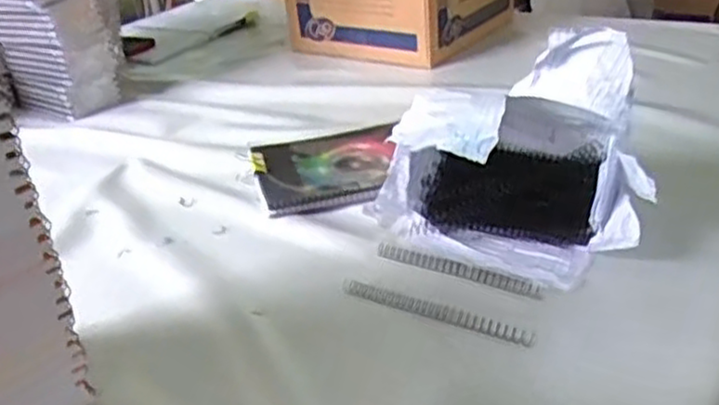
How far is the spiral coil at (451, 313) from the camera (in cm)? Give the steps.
Edges: (342, 284), (535, 340)
True size ≈ 15.8 cm
Apparent size = sqrt((535 - 342)^2 + (340 - 284)^2) = 201 px
Focal length ≈ 740 px
Depth = focal length * true size / apparent size = 740 * 15.8 / 201 = 58.2 cm
